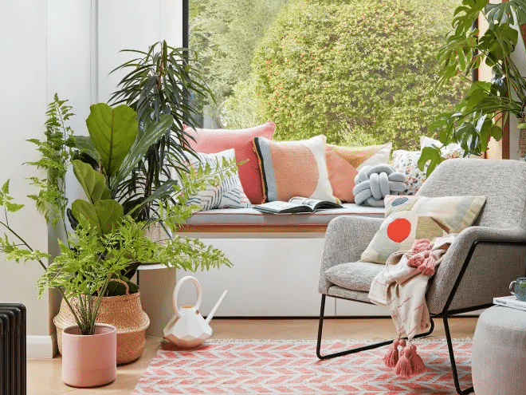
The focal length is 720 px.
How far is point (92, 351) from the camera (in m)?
2.947
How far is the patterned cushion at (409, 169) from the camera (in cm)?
446.5
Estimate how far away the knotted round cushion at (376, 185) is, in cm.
431.6
